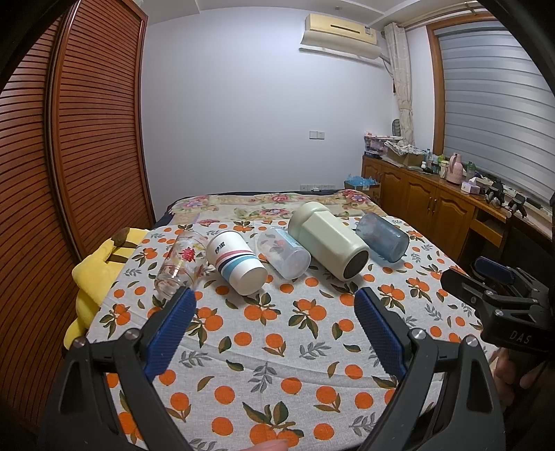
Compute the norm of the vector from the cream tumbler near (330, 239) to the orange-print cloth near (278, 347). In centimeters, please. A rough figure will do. Roughly 17 centimeters in a straight line.
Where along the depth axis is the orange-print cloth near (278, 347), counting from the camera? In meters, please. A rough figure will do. Around 0.21 meters.
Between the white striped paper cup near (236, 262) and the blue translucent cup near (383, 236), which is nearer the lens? The white striped paper cup is closer to the camera.
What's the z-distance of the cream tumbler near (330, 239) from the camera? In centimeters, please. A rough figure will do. 31 centimeters from the camera.
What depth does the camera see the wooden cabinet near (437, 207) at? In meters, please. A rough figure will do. 1.23 meters, roughly.
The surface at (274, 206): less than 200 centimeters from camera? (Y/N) Y.
